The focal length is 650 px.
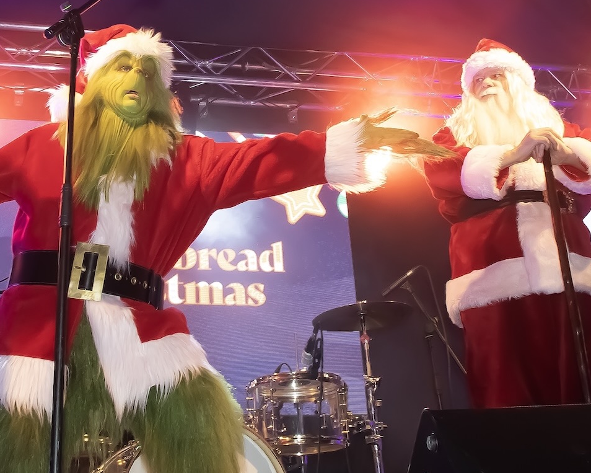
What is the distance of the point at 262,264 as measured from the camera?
14.3ft

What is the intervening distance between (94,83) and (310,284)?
2540 millimetres

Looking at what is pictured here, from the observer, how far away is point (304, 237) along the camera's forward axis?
450cm

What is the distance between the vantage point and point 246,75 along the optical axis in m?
4.80

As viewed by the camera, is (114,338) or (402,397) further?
(402,397)

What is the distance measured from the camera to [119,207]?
6.20 feet

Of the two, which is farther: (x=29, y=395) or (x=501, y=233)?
(x=501, y=233)

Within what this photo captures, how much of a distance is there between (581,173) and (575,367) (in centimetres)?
78

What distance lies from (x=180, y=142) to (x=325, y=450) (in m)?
1.96

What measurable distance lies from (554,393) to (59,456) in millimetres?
1871

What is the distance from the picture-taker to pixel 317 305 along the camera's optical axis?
4.34m

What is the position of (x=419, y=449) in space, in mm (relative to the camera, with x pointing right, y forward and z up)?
(316, 1657, -545)

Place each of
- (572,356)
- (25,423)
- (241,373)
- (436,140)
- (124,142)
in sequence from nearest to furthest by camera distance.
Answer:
(25,423) < (124,142) < (572,356) < (436,140) < (241,373)

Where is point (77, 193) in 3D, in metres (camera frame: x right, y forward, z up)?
(-0.64, 1.89, 0.13)

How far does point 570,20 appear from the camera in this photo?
15.0 feet

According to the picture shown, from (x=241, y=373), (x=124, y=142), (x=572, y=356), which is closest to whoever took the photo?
(x=124, y=142)

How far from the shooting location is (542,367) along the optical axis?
8.30ft

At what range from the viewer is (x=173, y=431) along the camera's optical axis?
66.5 inches

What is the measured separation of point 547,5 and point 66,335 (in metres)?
4.11

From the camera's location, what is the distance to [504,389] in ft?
8.26

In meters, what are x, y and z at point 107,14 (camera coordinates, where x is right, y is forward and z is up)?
(-1.22, 4.19, 1.44)

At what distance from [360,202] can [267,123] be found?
952 mm

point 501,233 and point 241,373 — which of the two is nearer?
point 501,233
